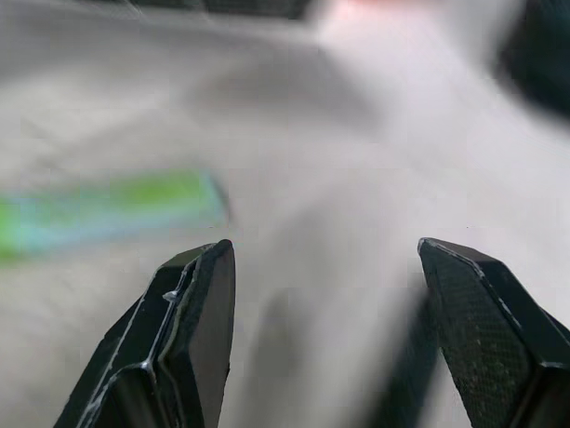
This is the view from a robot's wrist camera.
I want to know how far pixel (x=194, y=275) is from the camera. around 7.3 cm
How far into the scene is pixel (x=307, y=373), counting from the camera? around 12.9 cm
Where along the depth axis is pixel (x=324, y=375), counting from the camera? around 13.0 cm
How far back from the lens is pixel (x=194, y=318)? around 6.3 cm
